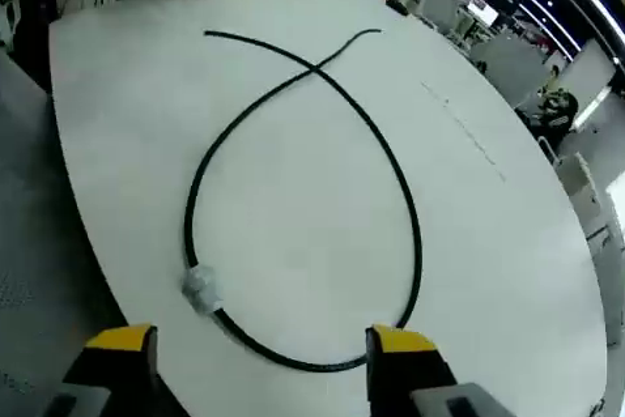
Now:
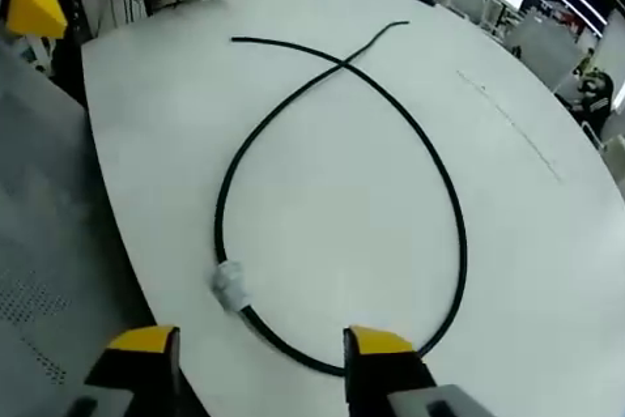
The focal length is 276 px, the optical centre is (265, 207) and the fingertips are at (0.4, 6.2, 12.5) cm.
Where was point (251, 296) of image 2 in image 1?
[223, 300]
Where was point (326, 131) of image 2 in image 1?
[296, 133]
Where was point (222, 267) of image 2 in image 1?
[195, 270]
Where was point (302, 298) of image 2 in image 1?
[272, 299]
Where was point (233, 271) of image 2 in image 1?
[206, 275]
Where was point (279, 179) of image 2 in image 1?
[248, 179]
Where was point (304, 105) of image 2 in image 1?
[274, 107]
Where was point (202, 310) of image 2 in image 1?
[174, 312]
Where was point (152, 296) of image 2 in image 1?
[122, 298]
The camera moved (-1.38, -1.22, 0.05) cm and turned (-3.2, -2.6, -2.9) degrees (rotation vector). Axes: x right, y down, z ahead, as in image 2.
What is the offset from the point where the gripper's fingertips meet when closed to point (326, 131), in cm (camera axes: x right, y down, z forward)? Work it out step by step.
Same point in image 1: (296, 133)
Lens distortion: too large to triangulate
Depth by eye: about 26.2 cm
Right of the camera: about 6.0 cm
Down from the camera: about -7.6 cm
From the fingertips = (right, down, depth) - fingertips = (6.0, -7.6, 26.2) - (0.4, 6.2, 12.5) = (5.6, -13.8, 13.7) cm
Would closing now pinch that exact spot? no
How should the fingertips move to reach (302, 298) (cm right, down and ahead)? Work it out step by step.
Same point in image 1: (272, 299)
Lens distortion: too large to triangulate
Depth by eye: about 18.1 cm
Right of the camera: about 2.6 cm
Down from the camera: about 6.3 cm
From the fingertips = (right, down, depth) - fingertips = (2.6, 6.3, 18.1) - (0.4, 6.2, 12.5) = (2.2, 0.1, 5.6) cm
Would closing now pinch that exact spot? no
